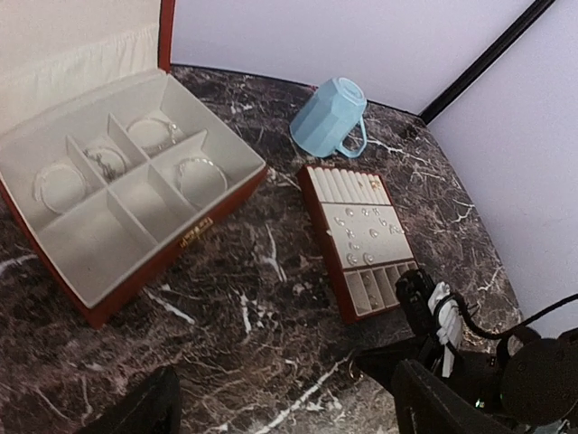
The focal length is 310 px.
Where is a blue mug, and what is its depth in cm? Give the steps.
Position in the image: (320, 128)
Opposite edges: (294, 117), (362, 117)
Span in the image = 362 - 294 = 68 px
True span: about 10.2 cm
Distance = focal length * true span / span in the image = 310 * 10.2 / 68 = 46.5 cm
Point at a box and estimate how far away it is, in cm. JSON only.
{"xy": [119, 166], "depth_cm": 30.2}
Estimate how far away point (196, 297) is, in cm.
28.1
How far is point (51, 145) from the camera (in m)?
0.246
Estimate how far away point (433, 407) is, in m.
0.064
